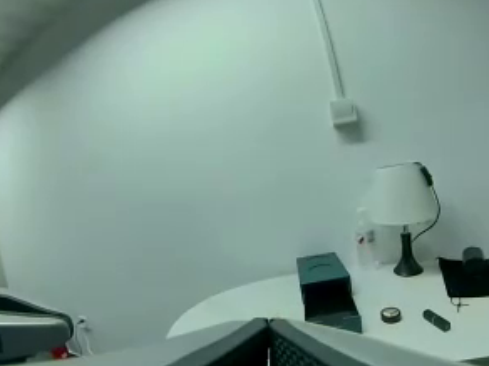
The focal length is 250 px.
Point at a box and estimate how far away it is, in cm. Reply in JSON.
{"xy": [325, 289], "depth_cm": 71.0}
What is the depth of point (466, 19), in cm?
72.8
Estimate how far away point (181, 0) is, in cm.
100.6
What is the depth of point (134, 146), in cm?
112.0
